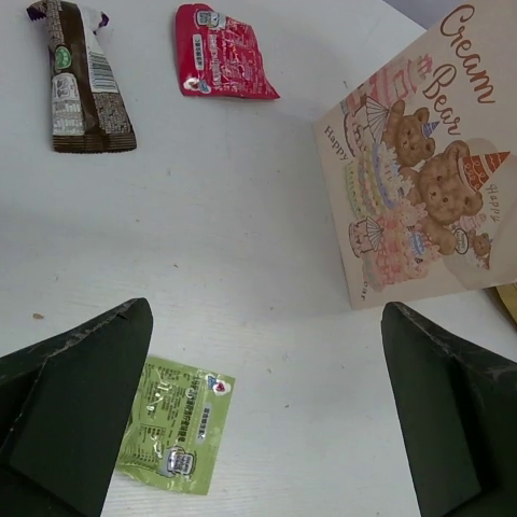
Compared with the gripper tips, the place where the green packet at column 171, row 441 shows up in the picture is lower.
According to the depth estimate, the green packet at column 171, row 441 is 31 cm from the camera.
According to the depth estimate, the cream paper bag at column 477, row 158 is 29 cm from the camera.
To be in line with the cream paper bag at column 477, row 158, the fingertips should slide 14 cm to the right.
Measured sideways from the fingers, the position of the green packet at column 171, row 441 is 7 cm to the left.
